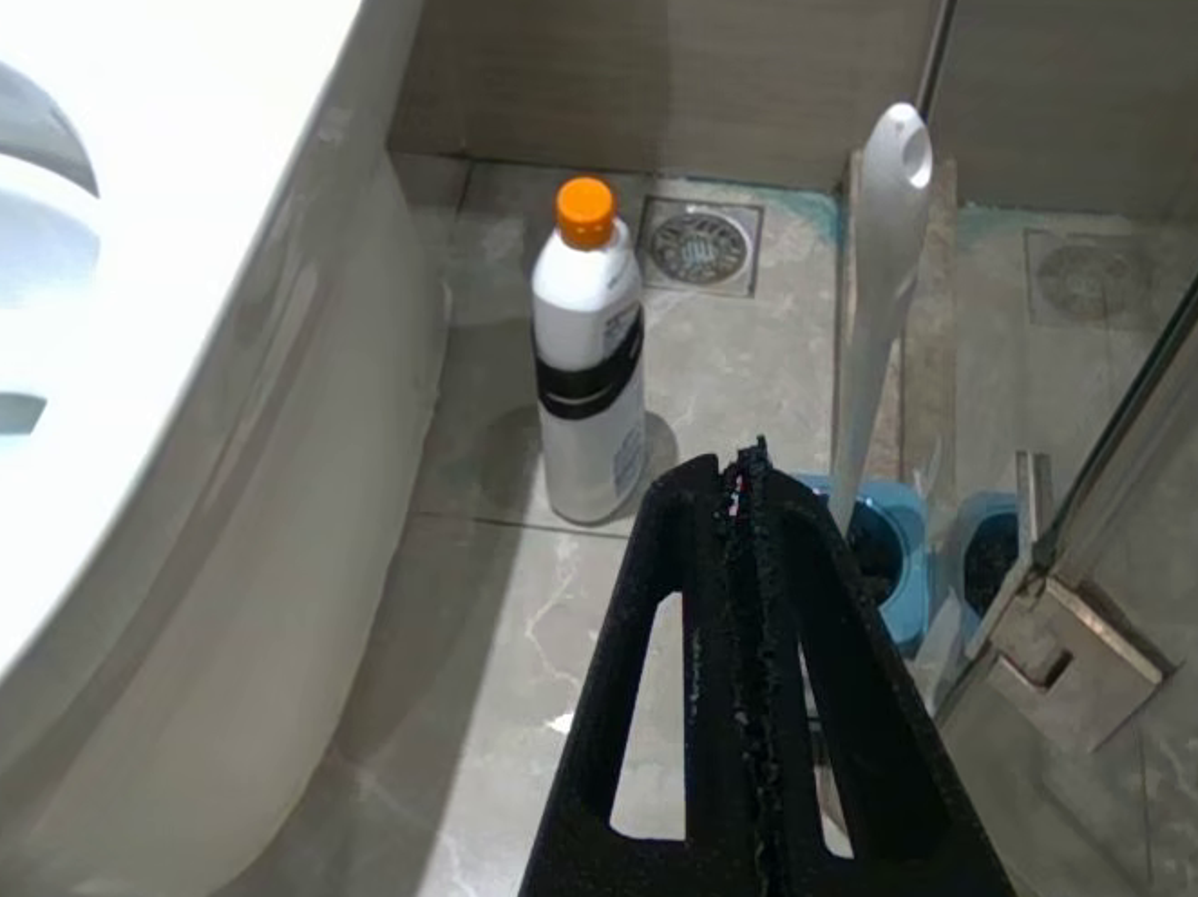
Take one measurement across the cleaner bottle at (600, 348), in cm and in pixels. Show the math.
Real size ≈ 6.9 cm
Endpoints: (532, 352), (643, 347)
Size in the image = sqrt((643 - 532)^2 + (352 - 347)^2) = 111 px
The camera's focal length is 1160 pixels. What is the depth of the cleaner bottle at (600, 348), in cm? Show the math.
Depth = focal length * real size / size in the image = 1160 * 6.9 / 111 = 72.1 cm
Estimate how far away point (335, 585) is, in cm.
74.6
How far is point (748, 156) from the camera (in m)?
0.967
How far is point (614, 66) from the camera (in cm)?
90.9
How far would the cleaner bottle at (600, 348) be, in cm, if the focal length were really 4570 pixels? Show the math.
Depth = focal length * real size / size in the image = 4570 * 6.9 / 111 = 284.1 cm
